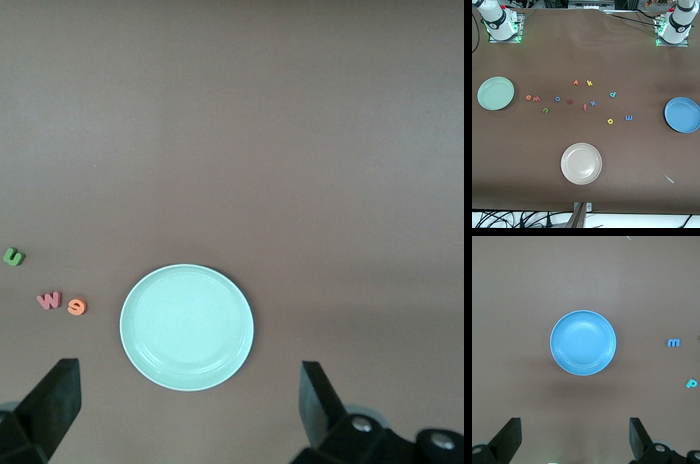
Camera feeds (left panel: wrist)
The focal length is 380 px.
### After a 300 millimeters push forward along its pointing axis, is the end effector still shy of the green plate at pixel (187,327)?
yep

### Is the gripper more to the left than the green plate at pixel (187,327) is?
nope

